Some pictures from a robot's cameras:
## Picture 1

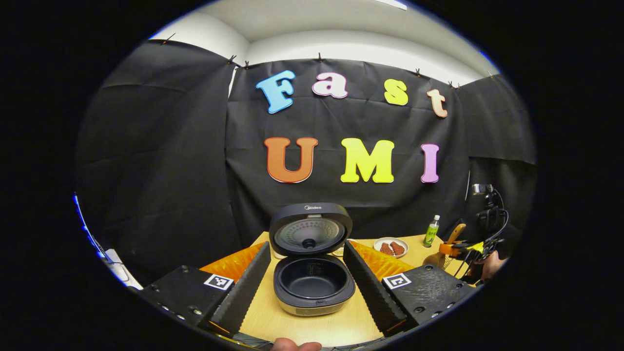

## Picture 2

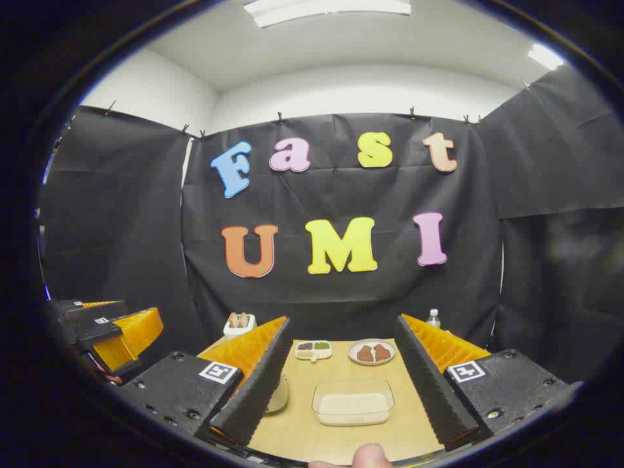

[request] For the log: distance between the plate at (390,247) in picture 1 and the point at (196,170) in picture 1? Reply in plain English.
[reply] The distance separating the plate at (390,247) in picture 1 and the point at (196,170) in picture 1 is roughly 110.2 cm.
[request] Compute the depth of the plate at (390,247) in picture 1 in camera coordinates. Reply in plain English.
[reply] The range from the camera to the plate at (390,247) in picture 1 is 64.0 cm.
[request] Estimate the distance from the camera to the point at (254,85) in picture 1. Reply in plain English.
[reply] From the look of it, the point at (254,85) in picture 1 is 83.6 cm from the camera.
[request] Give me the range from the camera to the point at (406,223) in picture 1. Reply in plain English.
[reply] The point at (406,223) in picture 1 has a depth from the camera of 85.8 cm.
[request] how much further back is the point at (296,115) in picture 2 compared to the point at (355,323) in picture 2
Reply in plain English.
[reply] The distance from the camera to the point at (296,115) in picture 2 exceeds that to the point at (355,323) in picture 2 by 15.2 cm.
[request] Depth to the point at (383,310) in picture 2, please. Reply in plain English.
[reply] Measured from the camera, the point at (383,310) in picture 2 is 96.9 cm away.
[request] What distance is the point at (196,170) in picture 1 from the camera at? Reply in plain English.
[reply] The distance between the lens and the point at (196,170) in picture 1 is 66.1 cm.
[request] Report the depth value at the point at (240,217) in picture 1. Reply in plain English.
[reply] The point at (240,217) in picture 1 is at a depth of 92.9 cm.
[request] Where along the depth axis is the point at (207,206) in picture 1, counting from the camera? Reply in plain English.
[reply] The image puts the point at (207,206) in picture 1 at a depth of 72.0 cm.
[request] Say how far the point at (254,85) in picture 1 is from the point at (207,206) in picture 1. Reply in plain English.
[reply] Between the point at (254,85) in picture 1 and the point at (207,206) in picture 1, the distance is 92.5 cm.
